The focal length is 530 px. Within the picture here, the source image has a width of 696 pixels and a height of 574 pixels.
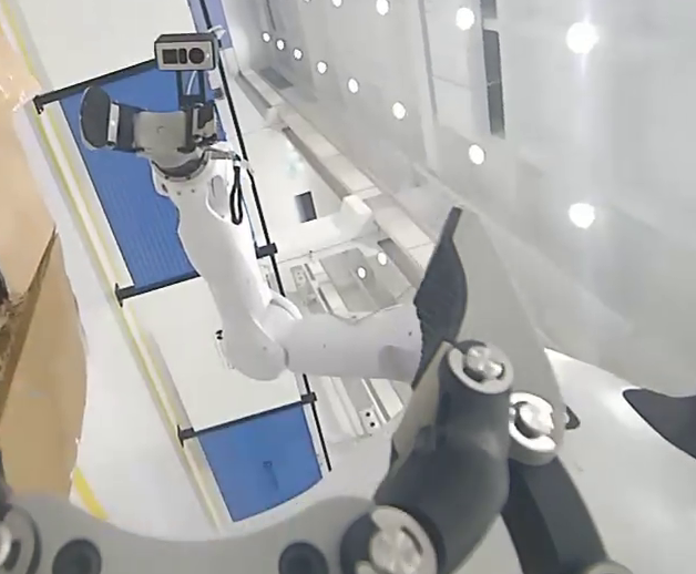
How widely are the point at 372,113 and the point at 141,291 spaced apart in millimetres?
4764

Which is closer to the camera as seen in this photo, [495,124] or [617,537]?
[617,537]

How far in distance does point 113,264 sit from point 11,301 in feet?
11.105

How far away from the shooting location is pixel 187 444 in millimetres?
3993

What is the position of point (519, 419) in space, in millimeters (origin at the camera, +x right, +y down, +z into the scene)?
(24, 19, 92)

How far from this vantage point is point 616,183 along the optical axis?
16.864 feet

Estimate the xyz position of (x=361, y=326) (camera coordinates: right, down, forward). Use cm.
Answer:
(1.6, 5.1, 75.5)

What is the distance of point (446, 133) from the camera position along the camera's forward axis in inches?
253.78

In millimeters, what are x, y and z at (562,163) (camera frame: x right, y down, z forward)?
(1962, -1162, 5462)

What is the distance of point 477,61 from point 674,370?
129.73 inches

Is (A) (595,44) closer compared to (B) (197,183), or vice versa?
(B) (197,183)

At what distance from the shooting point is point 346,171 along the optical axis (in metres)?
7.138

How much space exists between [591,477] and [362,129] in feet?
24.494

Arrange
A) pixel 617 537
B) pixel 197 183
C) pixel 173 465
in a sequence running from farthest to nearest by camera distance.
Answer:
pixel 173 465, pixel 197 183, pixel 617 537

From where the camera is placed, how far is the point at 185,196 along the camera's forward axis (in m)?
0.609

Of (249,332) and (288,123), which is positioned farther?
(288,123)

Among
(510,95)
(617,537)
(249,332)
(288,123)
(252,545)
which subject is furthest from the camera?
(288,123)

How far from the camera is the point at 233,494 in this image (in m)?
4.241

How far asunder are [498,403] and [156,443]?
155.11 inches

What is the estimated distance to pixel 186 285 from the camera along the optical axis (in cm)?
364.6

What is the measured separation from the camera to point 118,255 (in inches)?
133.83

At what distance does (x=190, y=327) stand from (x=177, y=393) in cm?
57.0

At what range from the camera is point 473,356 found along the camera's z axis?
0.089 meters
